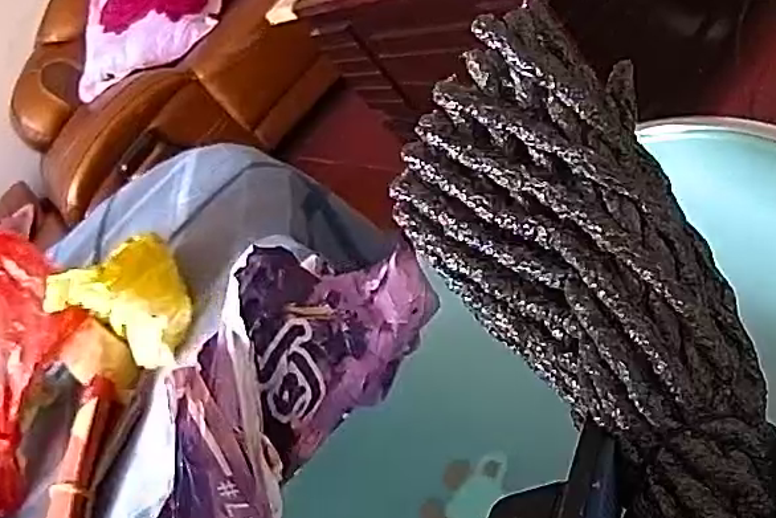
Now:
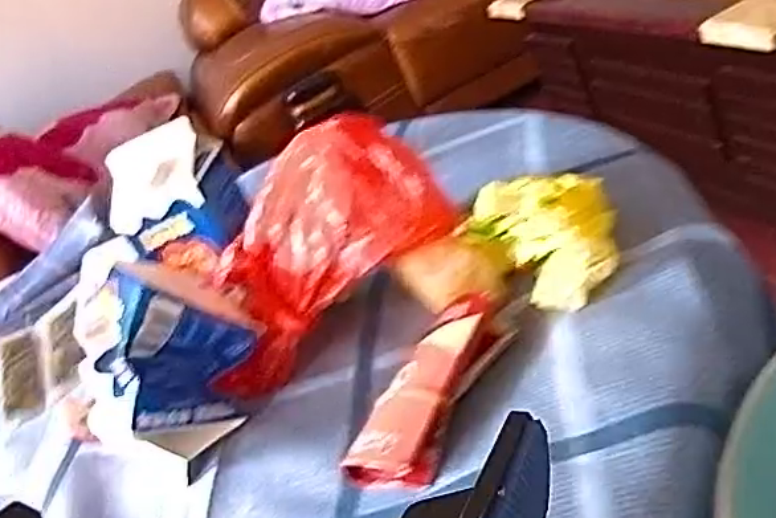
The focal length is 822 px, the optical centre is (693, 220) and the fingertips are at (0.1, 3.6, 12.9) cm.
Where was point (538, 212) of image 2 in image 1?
[86, 290]
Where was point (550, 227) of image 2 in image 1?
[103, 300]
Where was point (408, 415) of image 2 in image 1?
[59, 511]
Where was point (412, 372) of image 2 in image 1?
[62, 467]
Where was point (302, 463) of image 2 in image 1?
out of view
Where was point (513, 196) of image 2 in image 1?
[69, 281]
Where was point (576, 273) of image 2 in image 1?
[151, 332]
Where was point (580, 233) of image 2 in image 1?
[133, 296]
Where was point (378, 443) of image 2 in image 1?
out of view
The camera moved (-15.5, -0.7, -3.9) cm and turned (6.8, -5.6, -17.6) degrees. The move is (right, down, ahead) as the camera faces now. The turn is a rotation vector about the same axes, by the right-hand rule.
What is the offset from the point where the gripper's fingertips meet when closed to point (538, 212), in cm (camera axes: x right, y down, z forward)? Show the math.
In image 1: (86, 290)
Lens distortion: too large to triangulate
Depth ~ 32.7 cm
Right of the camera = (x - centre x) * depth / focal length = (538 - 693) * 32.7 / 822 = -6.2 cm
Down from the camera = (y - centre y) * depth / focal length = (212 - 220) * 32.7 / 822 = -0.3 cm
Offset = (right, down, depth) - fingertips = (-6.2, -0.3, 32.7) - (0.1, 3.6, 12.9) = (-6.3, -3.9, 19.8) cm
Between the fingers? no
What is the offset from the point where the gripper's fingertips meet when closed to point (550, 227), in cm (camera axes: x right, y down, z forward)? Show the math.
In image 1: (103, 300)
Lens distortion: too large to triangulate
Depth ~ 32.9 cm
Right of the camera = (x - centre x) * depth / focal length = (550 - 693) * 32.9 / 822 = -5.7 cm
Down from the camera = (y - centre y) * depth / focal length = (227 - 220) * 32.9 / 822 = 0.3 cm
Offset = (right, down, depth) - fingertips = (-5.7, 0.3, 32.9) - (0.1, 3.6, 12.9) = (-5.8, -3.3, 20.0) cm
Between the fingers? no
